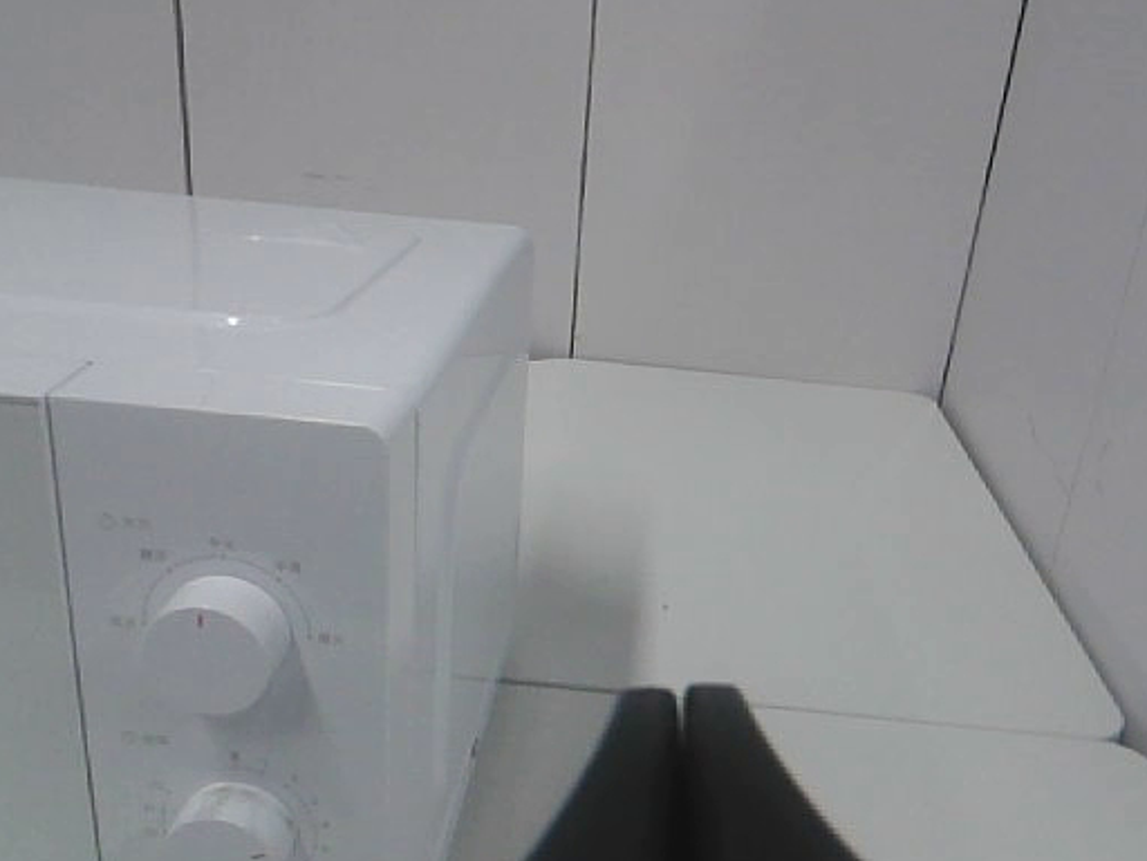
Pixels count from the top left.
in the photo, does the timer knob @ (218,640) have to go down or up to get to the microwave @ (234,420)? Up
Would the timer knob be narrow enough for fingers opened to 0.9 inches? No
